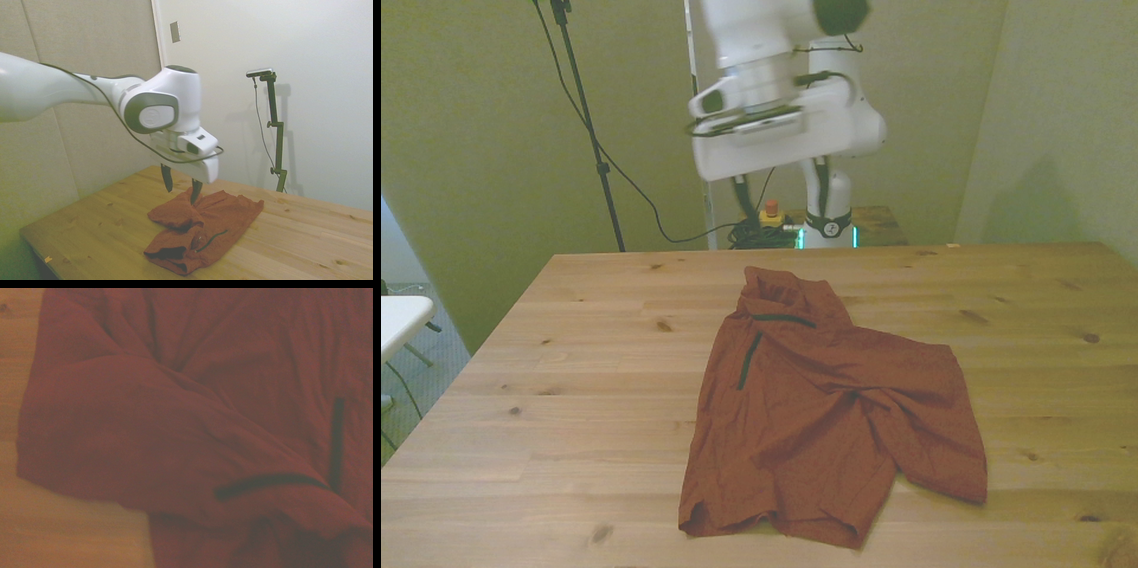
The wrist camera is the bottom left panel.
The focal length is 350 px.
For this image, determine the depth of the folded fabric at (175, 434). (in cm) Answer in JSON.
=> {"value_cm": 33.0}
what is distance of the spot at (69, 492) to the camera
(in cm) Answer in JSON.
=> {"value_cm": 35.3}
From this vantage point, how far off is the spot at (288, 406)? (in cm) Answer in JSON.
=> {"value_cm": 33.1}
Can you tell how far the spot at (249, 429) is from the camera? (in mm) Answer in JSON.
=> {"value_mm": 325}
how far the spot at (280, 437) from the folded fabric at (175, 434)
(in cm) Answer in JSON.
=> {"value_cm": 9.8}
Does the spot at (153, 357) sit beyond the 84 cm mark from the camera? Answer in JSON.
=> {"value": false}
